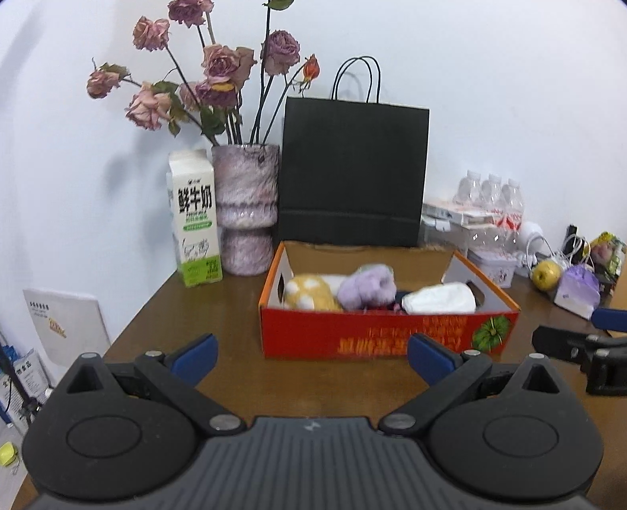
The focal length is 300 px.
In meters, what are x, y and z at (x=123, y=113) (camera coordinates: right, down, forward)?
(-0.449, -0.339, 0.542)

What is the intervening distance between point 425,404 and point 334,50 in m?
0.65

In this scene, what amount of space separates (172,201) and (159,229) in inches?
9.57

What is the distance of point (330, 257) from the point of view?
535 millimetres

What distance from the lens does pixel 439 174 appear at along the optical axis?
0.61 meters

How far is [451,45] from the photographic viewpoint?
1.635 feet

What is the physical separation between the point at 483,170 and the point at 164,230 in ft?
2.52

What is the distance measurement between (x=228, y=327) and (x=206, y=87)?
1.125 ft

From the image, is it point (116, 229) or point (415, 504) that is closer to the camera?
point (415, 504)

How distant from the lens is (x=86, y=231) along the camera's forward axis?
0.64 m

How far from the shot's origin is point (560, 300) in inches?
17.89

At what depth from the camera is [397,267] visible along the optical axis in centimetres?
53.9

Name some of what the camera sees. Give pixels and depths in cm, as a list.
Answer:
- small tin (493, 267): 53.1 cm
- mottled pink vase (245, 207): 50.1 cm
- milk carton (194, 220): 47.1 cm
- yellow-green apple (547, 275): 49.8 cm
- red cardboard box (377, 336): 32.3 cm
- black paper bag (354, 171): 50.0 cm

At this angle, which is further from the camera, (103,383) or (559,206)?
(559,206)

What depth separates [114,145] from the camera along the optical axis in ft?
1.86

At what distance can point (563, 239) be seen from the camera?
0.66m

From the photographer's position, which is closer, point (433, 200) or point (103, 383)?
point (103, 383)

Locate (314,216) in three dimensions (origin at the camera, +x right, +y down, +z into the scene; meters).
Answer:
(0.001, -0.067, 0.523)
